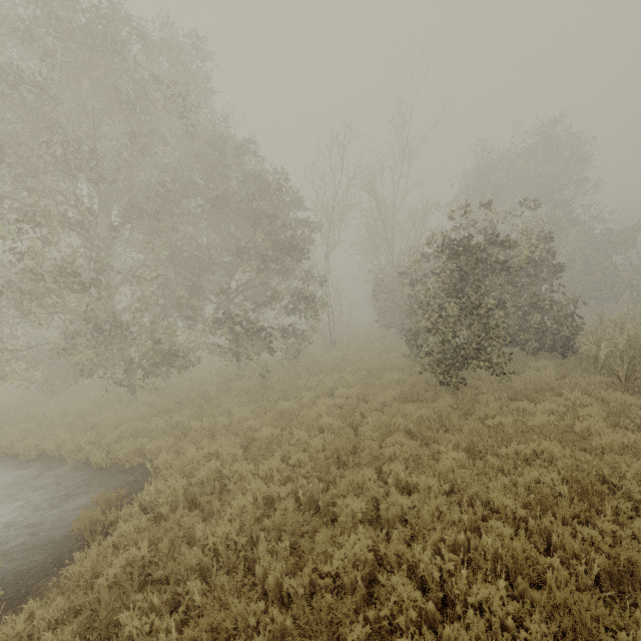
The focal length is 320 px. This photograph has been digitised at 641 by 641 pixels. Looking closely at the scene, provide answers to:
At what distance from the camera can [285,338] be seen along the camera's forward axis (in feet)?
51.4

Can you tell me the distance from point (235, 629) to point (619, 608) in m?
4.31

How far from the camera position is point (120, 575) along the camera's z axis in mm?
4641

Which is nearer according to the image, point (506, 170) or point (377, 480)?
point (377, 480)

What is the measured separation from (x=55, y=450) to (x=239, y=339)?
6.65 meters

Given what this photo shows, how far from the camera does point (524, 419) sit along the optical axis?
25.1ft

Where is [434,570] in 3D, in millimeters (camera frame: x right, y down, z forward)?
(1335, 2934, 3764)

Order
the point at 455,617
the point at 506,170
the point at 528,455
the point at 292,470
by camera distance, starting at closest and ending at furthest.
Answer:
1. the point at 455,617
2. the point at 528,455
3. the point at 292,470
4. the point at 506,170

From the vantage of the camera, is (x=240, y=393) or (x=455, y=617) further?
(x=240, y=393)

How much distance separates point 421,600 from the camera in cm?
357

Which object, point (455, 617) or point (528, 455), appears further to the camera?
point (528, 455)

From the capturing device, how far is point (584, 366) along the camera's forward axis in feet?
36.4

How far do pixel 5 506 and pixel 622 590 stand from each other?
1148 centimetres

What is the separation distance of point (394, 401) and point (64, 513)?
844cm

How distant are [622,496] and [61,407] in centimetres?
1945

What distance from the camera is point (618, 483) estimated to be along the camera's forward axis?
16.8 feet

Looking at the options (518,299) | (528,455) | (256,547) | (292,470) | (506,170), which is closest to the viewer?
(256,547)

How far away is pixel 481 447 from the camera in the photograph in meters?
6.57

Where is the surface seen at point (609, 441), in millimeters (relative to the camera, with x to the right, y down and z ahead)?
(5431, 2268, 6023)

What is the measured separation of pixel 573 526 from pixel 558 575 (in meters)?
1.16

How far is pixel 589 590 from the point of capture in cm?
378

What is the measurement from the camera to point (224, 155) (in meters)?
13.1

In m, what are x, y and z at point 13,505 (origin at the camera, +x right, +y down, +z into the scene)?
(-7.11, 4.28, 7.42)
